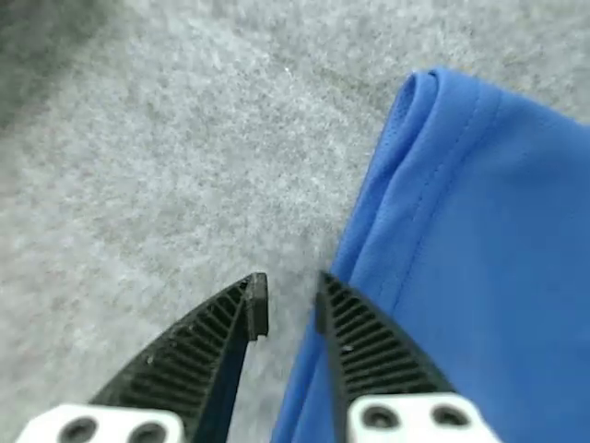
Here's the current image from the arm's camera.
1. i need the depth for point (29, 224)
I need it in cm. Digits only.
13.6
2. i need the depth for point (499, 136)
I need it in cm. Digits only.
12.0
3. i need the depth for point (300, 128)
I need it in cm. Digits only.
12.9
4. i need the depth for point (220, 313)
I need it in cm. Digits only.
10.8
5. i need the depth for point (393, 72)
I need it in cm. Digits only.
12.5
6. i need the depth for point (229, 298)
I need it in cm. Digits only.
11.2
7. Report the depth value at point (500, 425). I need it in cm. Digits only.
14.4
